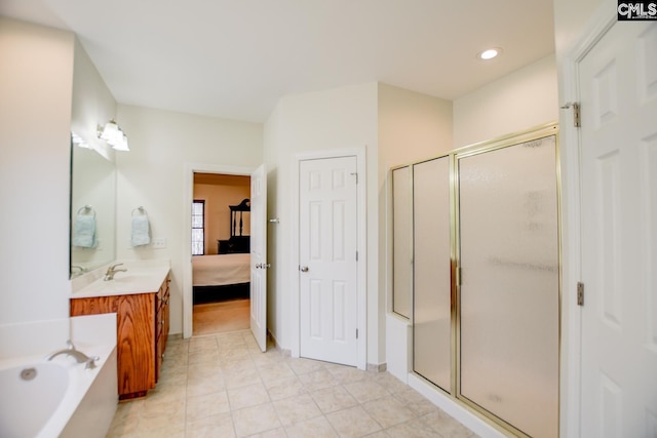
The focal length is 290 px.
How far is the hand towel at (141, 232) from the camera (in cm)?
324.4
